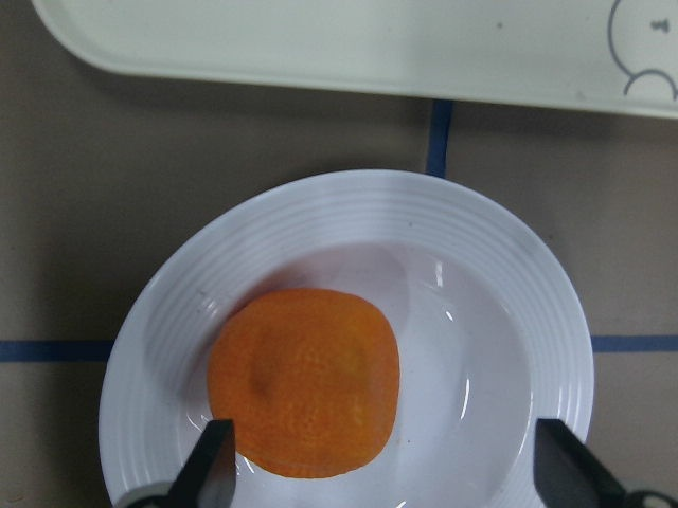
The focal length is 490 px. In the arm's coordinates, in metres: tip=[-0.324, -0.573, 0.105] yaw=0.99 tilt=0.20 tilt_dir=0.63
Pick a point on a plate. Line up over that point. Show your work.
Plate: pixel (479, 302)
Where the gripper would land: (355, 383)
Gap right in the picture: about 0.074 m
Gap up in the picture: about 0.017 m
Picture right, in the arm's axes = (cos(yaw), sin(yaw)) = (cos(0.99), sin(0.99)) = (0.549, 0.836)
Picture up, in the arm's axes = (-sin(yaw), cos(yaw)) = (-0.836, 0.549)
Move = gap right * picture right + gap up * picture up = 0.074 * (0.549, 0.836) + 0.017 * (-0.836, 0.549) = (0.026, 0.071) m
Target = tip + move = (-0.324, -0.573) + (0.026, 0.071) = (-0.298, -0.502) m
Distance to move = sqrt(0.026^2 + 0.071^2) = 0.076 m
Lined up to begin with (within 0.02 m)? 0.076 >= 0.02, so no
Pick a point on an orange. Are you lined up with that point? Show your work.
Orange: pixel (304, 367)
Where the gripper would land: (355, 383)
Gap right in the picture: about -0.020 m
Gap up in the picture: about 0.007 m
Picture right, in the arm's axes = (cos(yaw), sin(yaw)) = (cos(0.99), sin(0.99)) = (0.549, 0.836)
Picture up, in the arm's axes = (-sin(yaw), cos(yaw)) = (-0.836, 0.549)
Move = gap right * picture right + gap up * picture up = -0.020 * (0.549, 0.836) + 0.007 * (-0.836, 0.549) = (-0.017, -0.013) m
Target = tip + move = (-0.324, -0.573) + (-0.017, -0.013) = (-0.341, -0.586) m
Distance to move = sqrt((-0.017)^2 + (-0.013)^2) = 0.021 m
Lined up (within 0.02 m)? 0.021 >= 0.02, so no
